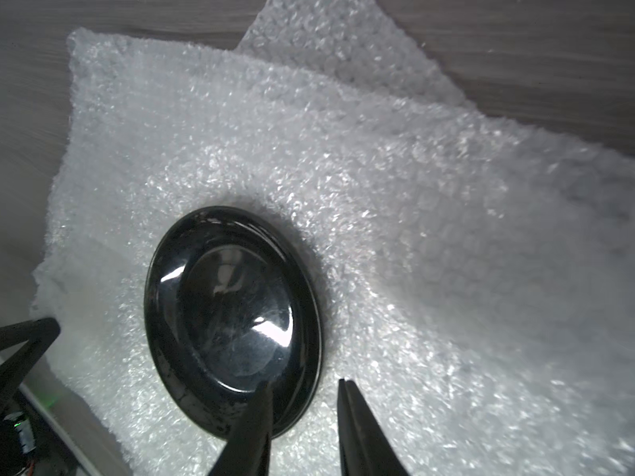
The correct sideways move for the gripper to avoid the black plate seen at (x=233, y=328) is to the right.
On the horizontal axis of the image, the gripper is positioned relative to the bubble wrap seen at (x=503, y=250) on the left.
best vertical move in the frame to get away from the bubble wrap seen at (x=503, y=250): down
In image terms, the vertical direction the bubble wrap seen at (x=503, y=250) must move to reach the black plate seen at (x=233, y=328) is down.
